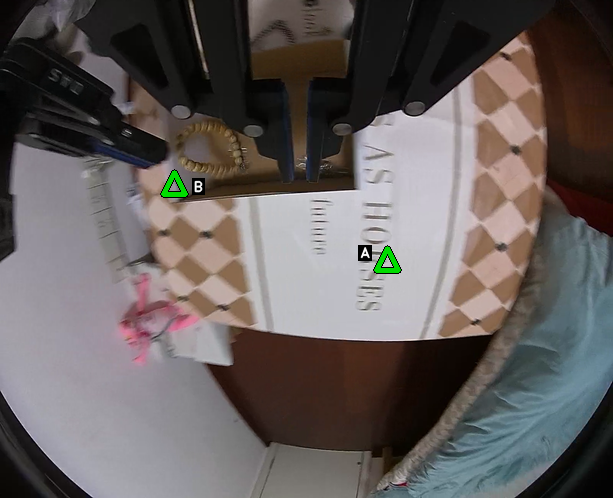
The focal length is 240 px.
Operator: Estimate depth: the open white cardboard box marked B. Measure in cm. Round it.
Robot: 20 cm.
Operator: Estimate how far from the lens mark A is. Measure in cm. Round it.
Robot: 26 cm.
